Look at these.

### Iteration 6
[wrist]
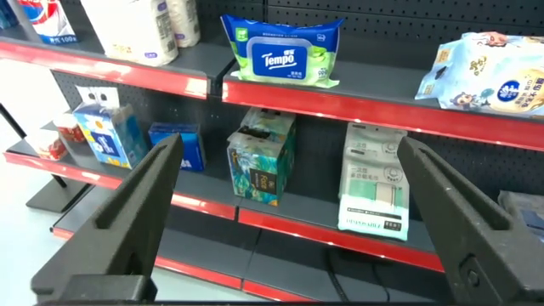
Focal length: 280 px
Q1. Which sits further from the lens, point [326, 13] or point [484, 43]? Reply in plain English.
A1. Of point [484, 43] and point [326, 13], the more distant from the viewpoint is point [326, 13].

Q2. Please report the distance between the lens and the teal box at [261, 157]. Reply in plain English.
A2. The teal box at [261, 157] appears at a camera distance of 67.7cm.

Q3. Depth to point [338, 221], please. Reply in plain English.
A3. Point [338, 221] has a depth from the camera of 75.0cm.

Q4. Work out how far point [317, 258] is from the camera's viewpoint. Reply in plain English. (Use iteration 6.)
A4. The distance between the lens and point [317, 258] is 103.8cm.


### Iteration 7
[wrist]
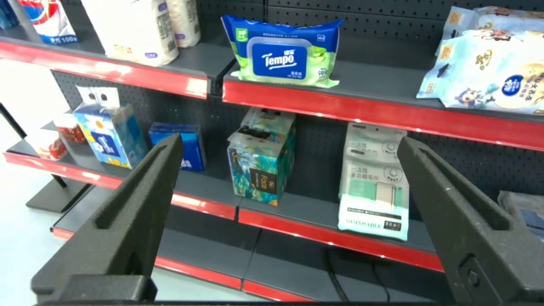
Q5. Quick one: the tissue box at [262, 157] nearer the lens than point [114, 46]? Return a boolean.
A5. false

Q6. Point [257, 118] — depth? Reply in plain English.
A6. Point [257, 118] lies at roughly 75.9cm from the camera.


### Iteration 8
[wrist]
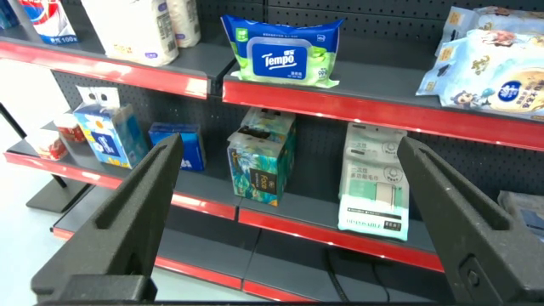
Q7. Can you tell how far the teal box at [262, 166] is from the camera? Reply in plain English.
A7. The teal box at [262, 166] has a depth from the camera of 69.4cm.

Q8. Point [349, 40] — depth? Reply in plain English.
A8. Looking through the camera, point [349, 40] is about 67.3cm away.

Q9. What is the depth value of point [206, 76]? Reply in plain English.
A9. Along the camera's viewing axis, point [206, 76] is 52.5cm out.

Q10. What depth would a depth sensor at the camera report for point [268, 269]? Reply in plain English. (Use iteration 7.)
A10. The range from the camera to point [268, 269] is 100.1cm.

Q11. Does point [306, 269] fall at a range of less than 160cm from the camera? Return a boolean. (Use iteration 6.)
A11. true


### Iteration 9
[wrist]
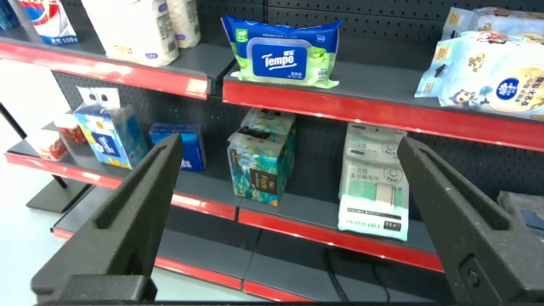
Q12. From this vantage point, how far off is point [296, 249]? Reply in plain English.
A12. In this image, the depth of point [296, 249] is roughly 106.3cm.

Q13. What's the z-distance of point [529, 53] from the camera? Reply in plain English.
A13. Point [529, 53] is at a depth of 38.7cm.

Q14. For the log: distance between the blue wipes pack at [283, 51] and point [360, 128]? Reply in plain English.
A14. A string stretched from the blue wipes pack at [283, 51] to point [360, 128] would measure 45.6cm.


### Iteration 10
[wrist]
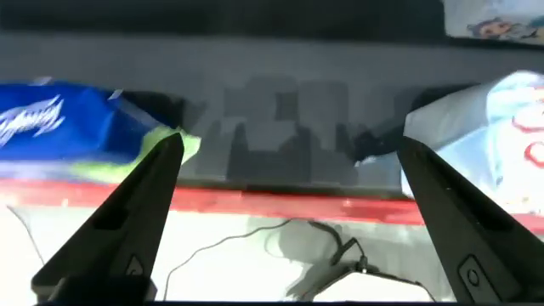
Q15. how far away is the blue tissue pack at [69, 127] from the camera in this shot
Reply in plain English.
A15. From the look of it, the blue tissue pack at [69, 127] is 14.8cm from the camera.

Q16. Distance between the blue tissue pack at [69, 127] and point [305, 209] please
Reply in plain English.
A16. distance from the blue tissue pack at [69, 127] to point [305, 209] is roughly 17.6cm

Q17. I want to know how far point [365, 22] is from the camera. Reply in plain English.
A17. Along the camera's viewing axis, point [365, 22] is 26.6cm out.


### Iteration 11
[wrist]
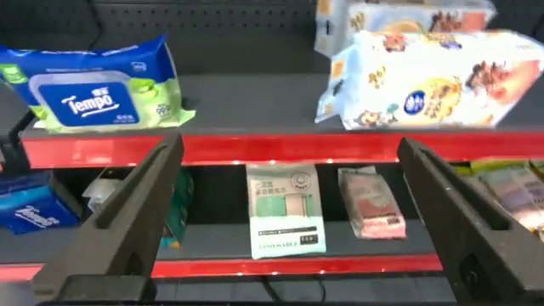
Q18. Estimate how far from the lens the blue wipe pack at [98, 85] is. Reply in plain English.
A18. Along the camera's viewing axis, the blue wipe pack at [98, 85] is 30.9cm out.

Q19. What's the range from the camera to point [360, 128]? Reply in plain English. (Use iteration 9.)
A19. The picture puts point [360, 128] at a depth of 84.3cm.

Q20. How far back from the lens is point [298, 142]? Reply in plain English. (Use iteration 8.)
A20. From where the picture was taken, point [298, 142] is about 93.7cm away.

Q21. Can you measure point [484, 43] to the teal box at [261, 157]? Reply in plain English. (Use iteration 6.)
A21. Point [484, 43] and the teal box at [261, 157] sit about 46.0cm from each other.

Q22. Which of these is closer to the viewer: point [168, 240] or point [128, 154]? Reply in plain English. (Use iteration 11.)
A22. Of point [168, 240] and point [128, 154], the shallower in depth is point [128, 154].

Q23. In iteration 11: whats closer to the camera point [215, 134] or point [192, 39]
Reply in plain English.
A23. Of point [215, 134] and point [192, 39], nearest the camera position is point [215, 134].

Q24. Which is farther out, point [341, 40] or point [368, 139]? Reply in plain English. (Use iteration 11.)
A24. Ranking point [341, 40] and point [368, 139] by depth, the farther comes out as point [341, 40].

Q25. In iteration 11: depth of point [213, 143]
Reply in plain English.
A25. The picture puts point [213, 143] at a depth of 36.1cm.

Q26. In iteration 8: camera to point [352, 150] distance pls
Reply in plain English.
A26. The picture puts point [352, 150] at a depth of 80.0cm.

